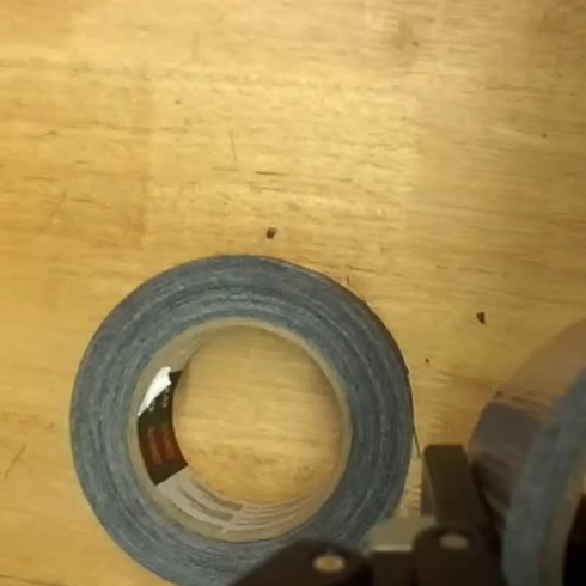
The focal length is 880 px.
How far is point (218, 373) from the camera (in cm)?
37.0
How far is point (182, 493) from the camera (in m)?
0.34
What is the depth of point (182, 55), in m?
0.36
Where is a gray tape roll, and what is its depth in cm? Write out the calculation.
Position in the image: (193, 533)
Edges: (75, 466), (404, 363)
Span in pixels = √((404 − 75)² + (466 − 363)²) = 345 px
True span ≈ 12.9 cm
Distance = focal length × true span ÷ span in pixels = 880 × 12.9 ÷ 345 = 32.9 cm
